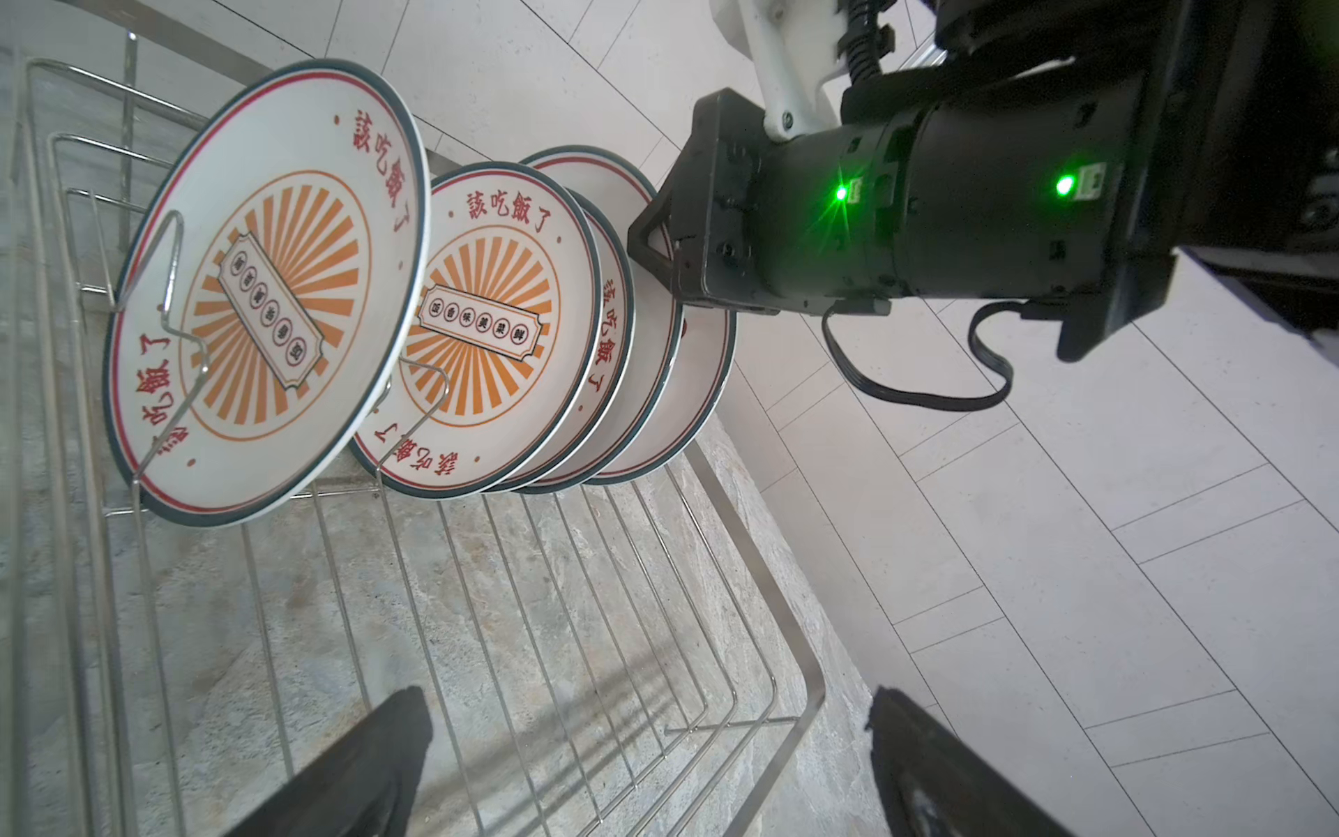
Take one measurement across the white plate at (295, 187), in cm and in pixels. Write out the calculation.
Actual size ~ 17.9 cm
Opposite edges: (171, 519), (364, 68)
Apparent size = sqrt((364 - 171)**2 + (519 - 68)**2) = 491 px
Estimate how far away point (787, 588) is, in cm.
57.8
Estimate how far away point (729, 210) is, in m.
0.177
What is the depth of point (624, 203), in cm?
27.1
